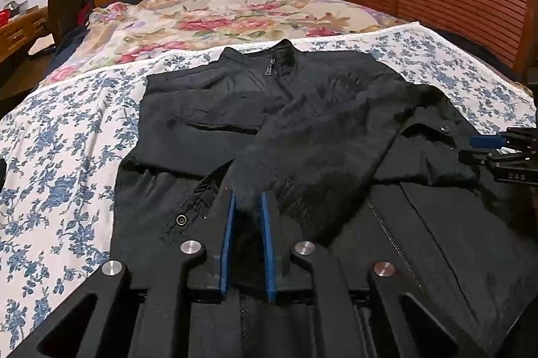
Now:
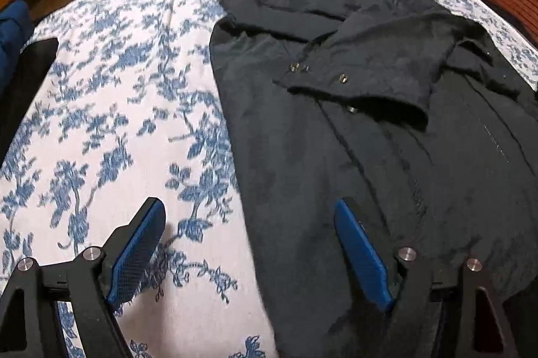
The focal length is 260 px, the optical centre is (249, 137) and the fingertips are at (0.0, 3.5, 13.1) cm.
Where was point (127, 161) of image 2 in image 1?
[48, 312]
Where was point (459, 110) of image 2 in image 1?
[372, 251]
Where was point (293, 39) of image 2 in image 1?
[191, 177]
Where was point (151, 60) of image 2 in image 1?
[71, 201]
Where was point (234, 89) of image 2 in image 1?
[126, 251]
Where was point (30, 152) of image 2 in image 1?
out of view
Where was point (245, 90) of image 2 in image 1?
[134, 253]
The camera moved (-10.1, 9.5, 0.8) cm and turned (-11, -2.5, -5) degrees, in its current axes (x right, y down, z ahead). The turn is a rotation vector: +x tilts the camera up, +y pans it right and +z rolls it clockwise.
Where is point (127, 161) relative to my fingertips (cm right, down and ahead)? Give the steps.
Same point in image 1: (48, 312)
Lens distortion: too large to triangulate
Depth ≈ 16.5 cm
Right of the camera ≈ -8.4 cm
Down from the camera ≈ 1.7 cm
From the fingertips = (right, down, depth) - fingertips = (-8.4, 1.7, 16.5) - (0.0, 3.5, 13.1) = (-8.4, -1.8, 3.4) cm
If I closed now, would that point be between the fingertips? no
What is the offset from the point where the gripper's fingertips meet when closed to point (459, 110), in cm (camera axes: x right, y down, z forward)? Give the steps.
Same point in image 1: (372, 251)
Lens distortion: too large to triangulate
Depth ≈ 18.8 cm
Right of the camera ≈ 20.2 cm
Down from the camera ≈ -2.5 cm
From the fingertips = (right, down, depth) - fingertips = (20.2, -2.5, 18.8) - (0.0, 3.5, 13.1) = (20.2, -6.0, 5.7) cm
If I closed now, would that point be between the fingertips? no
